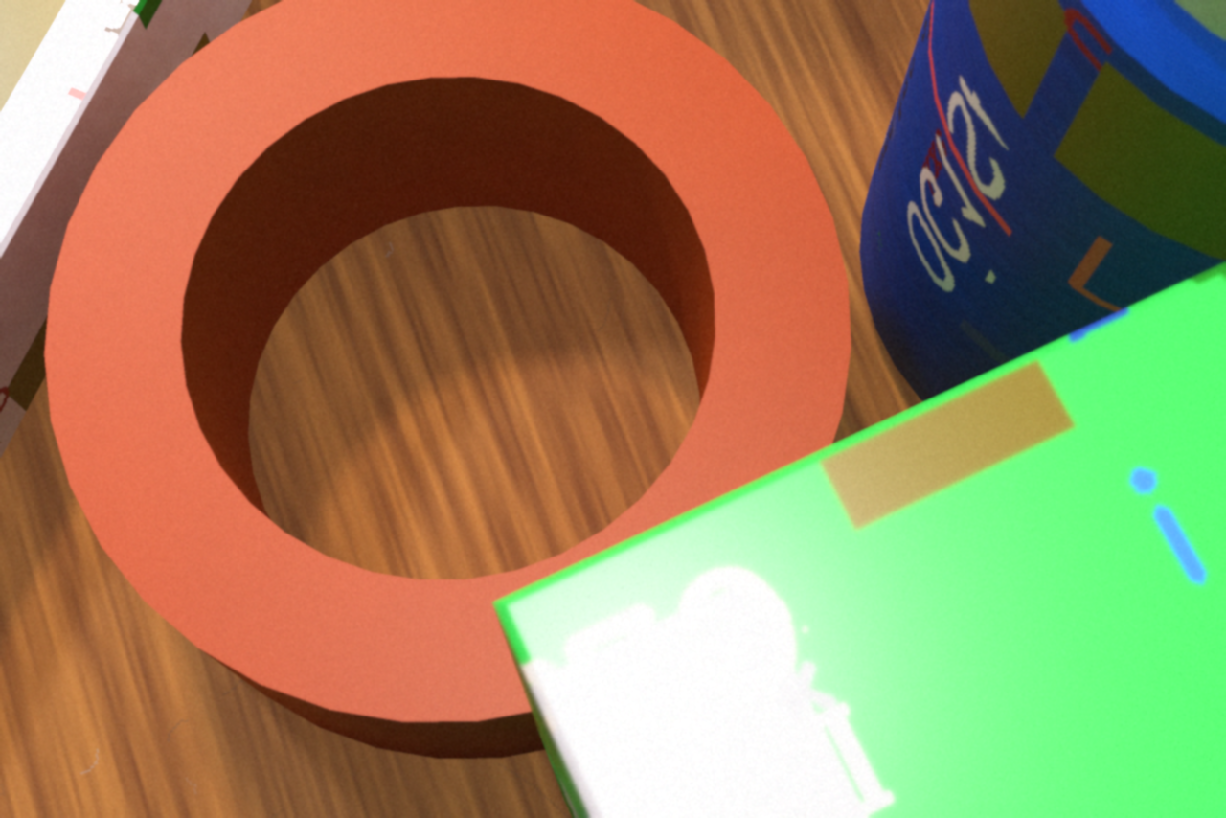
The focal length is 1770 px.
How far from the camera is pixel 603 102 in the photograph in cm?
26.1

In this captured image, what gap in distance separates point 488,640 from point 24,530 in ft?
0.319

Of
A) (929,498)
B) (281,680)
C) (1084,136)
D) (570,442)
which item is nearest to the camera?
(929,498)

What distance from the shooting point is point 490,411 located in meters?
0.297

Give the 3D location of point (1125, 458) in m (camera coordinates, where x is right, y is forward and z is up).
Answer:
(0.035, 0.122, -0.003)

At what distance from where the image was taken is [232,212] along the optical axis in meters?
0.262

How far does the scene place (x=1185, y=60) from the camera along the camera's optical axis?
0.570 ft

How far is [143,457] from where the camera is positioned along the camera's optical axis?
24.5 centimetres

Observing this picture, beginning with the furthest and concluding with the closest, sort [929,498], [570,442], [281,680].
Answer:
1. [570,442]
2. [281,680]
3. [929,498]

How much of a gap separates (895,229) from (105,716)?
14.6 centimetres

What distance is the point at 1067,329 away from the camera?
9.18 inches

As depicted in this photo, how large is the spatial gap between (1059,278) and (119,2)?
15.3 centimetres

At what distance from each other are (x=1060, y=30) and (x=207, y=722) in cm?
17.3

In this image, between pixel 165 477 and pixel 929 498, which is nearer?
pixel 929 498

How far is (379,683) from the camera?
0.774 ft

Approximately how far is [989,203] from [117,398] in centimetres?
12.2

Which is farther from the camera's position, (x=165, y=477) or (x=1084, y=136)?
(x=165, y=477)

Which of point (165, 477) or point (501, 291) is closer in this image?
point (165, 477)

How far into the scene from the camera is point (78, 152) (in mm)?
278

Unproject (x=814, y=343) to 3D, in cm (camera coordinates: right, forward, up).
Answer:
(2.9, 25.0, 0.9)

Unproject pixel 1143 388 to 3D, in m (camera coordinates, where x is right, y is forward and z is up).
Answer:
(0.037, 0.123, 0.001)

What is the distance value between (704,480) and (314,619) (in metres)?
0.056

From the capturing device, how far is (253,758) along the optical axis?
28.0cm
